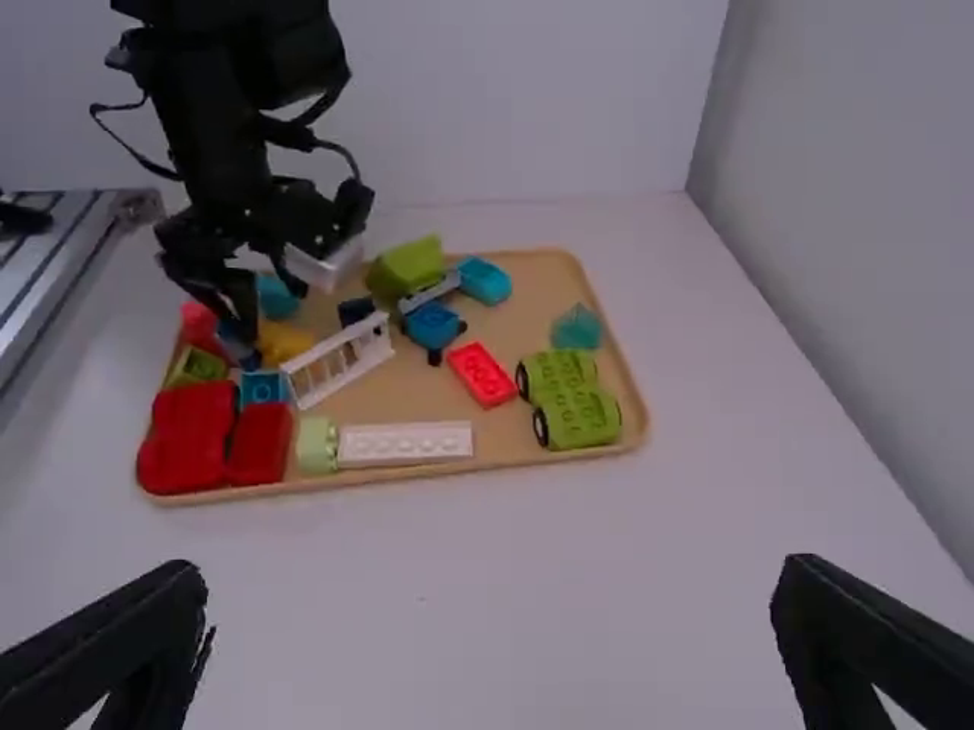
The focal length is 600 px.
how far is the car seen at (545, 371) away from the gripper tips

38.3 cm

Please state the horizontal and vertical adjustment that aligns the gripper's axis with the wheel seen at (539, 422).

3.6 cm right, 15.6 cm down

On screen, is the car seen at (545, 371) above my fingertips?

yes

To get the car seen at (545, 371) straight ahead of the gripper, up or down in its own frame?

down

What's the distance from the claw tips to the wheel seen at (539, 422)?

35.3 cm

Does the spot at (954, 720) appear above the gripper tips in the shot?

no

